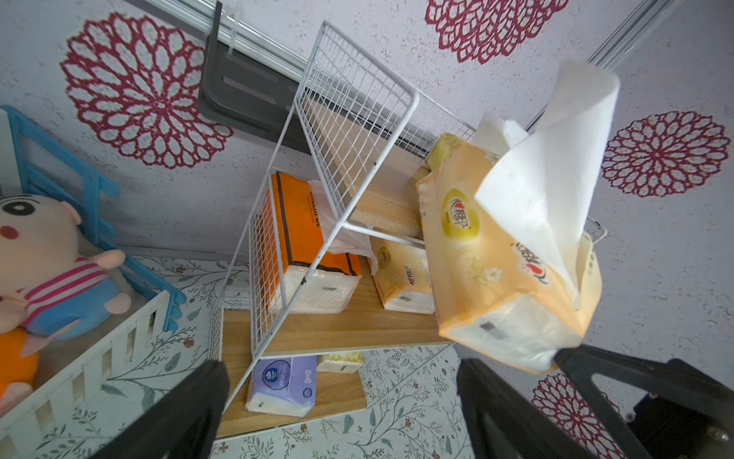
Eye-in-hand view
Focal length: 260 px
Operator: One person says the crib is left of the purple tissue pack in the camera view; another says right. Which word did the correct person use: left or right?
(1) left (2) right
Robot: 1
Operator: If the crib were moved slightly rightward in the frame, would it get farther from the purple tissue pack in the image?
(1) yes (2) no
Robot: 2
